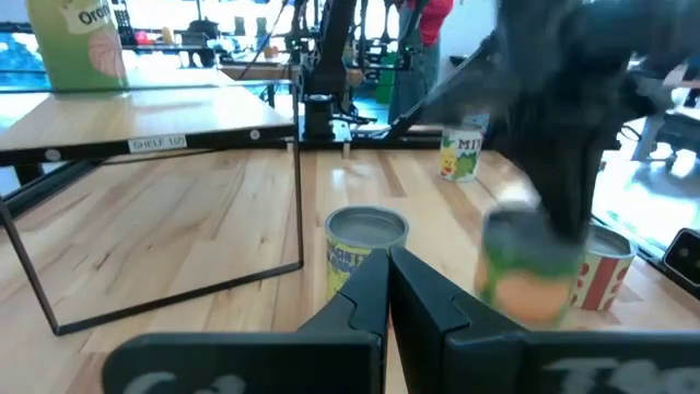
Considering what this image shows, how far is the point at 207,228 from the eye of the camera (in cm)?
41.5

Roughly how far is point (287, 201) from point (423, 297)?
1.398 ft

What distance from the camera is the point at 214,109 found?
1.049 feet

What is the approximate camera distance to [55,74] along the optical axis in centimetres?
33.1

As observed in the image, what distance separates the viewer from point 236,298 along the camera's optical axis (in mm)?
313

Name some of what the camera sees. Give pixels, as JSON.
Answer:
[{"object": "blurred green can", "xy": [531, 268]}, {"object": "yellow-labelled can", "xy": [366, 246]}]

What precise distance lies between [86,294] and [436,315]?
0.354 metres

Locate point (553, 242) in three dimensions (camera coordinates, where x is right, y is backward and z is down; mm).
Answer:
(131, -230, 27)

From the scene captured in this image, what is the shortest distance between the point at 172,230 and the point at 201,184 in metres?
0.129

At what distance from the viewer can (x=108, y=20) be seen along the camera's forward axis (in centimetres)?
33.4

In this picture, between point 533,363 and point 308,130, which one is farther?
point 308,130

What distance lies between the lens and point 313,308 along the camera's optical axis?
0.306 metres

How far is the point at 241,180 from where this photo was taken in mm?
543

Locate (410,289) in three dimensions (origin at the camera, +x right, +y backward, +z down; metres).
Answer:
(0.012, -0.077, 0.019)

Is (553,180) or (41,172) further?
(41,172)

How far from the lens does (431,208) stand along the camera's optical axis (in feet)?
1.585

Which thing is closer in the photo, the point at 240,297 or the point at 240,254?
the point at 240,297

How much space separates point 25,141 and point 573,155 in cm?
34.5
